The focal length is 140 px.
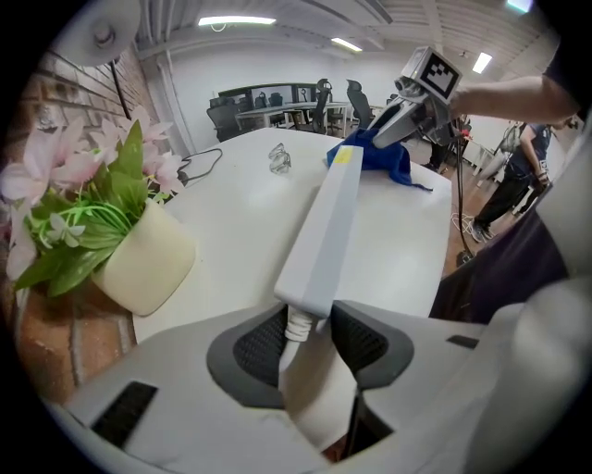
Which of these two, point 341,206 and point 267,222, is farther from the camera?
point 267,222

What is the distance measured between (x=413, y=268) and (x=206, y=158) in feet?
1.924

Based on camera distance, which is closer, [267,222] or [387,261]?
[387,261]

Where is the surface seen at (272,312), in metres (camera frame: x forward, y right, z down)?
(0.085, -0.023, 0.055)

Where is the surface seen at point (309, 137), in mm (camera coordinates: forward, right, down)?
(415, 8, -315)

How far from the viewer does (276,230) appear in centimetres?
16.5

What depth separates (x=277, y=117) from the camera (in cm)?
243.3

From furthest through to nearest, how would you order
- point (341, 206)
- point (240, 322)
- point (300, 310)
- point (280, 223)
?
point (280, 223) → point (341, 206) → point (300, 310) → point (240, 322)

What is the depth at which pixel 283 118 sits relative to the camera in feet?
8.203

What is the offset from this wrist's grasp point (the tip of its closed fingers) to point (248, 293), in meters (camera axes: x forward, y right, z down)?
(0.008, -0.062, 0.005)

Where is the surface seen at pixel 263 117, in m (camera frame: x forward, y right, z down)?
(1.686, -0.653, -1.710)

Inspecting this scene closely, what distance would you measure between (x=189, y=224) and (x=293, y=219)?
169 mm

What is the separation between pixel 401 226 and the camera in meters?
0.157

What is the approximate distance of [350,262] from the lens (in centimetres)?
13.3

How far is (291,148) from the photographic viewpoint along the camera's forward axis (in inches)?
13.64

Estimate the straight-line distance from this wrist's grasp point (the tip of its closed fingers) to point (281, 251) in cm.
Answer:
5.9

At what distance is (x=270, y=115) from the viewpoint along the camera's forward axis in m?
1.698

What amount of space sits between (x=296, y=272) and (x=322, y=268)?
1.9 centimetres

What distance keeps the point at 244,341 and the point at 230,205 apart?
0.647 ft

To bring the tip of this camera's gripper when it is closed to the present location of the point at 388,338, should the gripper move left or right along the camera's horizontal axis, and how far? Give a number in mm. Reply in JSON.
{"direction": "right", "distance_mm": 30}

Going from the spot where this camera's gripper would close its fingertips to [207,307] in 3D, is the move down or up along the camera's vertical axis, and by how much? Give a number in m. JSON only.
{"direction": "down", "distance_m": 0.020}

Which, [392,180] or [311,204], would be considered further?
[392,180]

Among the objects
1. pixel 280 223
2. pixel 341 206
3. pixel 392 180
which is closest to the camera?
pixel 341 206

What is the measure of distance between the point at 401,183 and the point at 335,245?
0.697ft

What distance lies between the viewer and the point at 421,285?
0.357 ft

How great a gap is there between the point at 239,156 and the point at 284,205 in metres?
0.278

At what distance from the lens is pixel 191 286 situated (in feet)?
0.394
